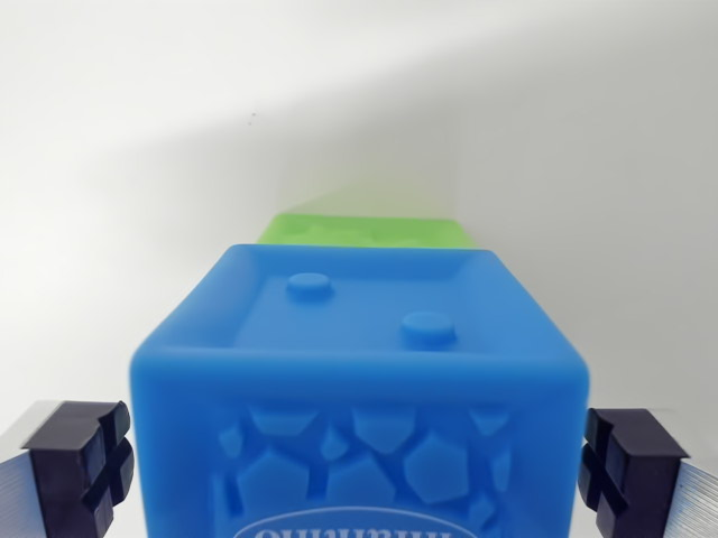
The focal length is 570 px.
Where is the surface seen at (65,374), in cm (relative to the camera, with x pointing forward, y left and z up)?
(18.1, 9.6, -3.3)

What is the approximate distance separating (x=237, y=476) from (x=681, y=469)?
68 millimetres

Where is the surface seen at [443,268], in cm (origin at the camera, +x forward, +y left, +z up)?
(10.2, -1.4, 0.0)

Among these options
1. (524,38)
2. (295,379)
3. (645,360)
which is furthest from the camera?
(645,360)

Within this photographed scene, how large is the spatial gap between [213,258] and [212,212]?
0.046 feet

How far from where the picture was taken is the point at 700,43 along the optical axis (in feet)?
0.50

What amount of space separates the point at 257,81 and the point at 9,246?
0.292ft

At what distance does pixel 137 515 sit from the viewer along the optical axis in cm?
19.6

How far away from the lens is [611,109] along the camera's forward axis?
15.8cm

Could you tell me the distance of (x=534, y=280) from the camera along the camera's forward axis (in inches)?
6.76

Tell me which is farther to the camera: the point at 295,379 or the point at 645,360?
the point at 645,360

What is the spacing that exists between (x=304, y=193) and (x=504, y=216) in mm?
59

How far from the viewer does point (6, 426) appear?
0.611 ft

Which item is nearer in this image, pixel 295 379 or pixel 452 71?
pixel 295 379

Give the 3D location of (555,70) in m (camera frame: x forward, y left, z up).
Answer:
(0.155, -0.051, 0.055)

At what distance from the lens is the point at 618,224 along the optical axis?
16.7cm

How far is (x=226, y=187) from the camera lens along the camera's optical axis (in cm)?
16.4

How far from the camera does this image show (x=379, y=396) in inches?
2.71

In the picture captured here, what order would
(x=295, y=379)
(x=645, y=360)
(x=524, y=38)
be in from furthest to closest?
(x=645, y=360), (x=524, y=38), (x=295, y=379)

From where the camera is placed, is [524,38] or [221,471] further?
[524,38]

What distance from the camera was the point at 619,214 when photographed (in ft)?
0.55

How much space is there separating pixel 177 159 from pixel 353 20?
0.06 metres

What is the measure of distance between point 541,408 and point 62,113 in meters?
0.15
